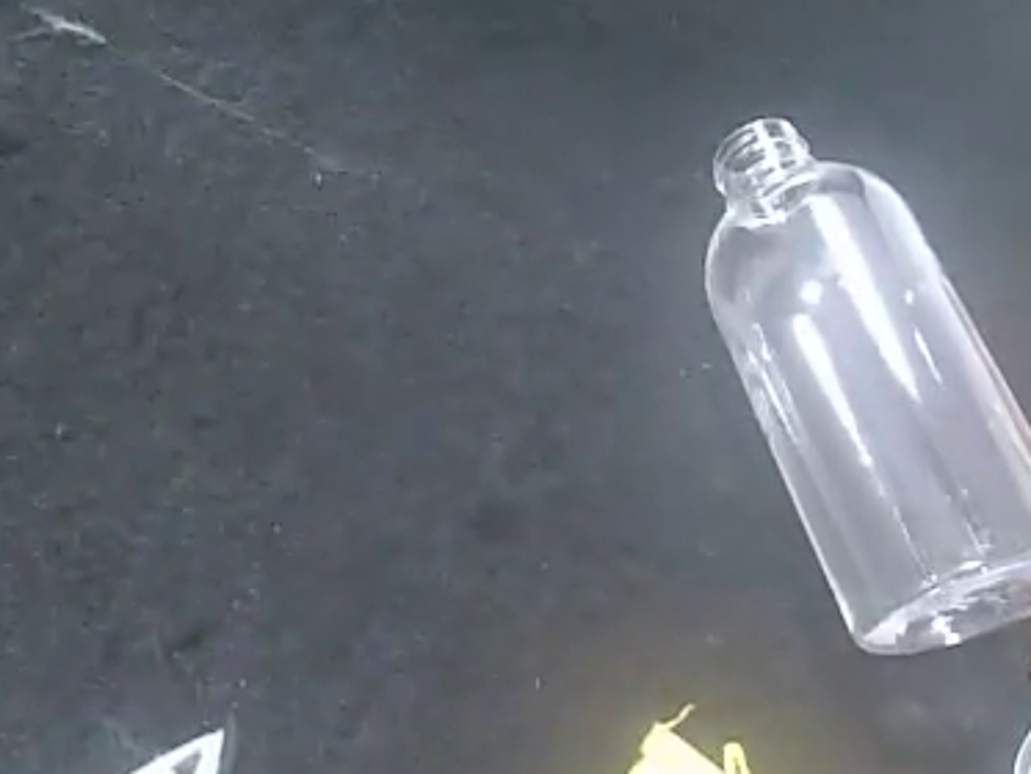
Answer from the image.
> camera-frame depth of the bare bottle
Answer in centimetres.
21.9cm
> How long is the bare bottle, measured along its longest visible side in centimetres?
10.7cm
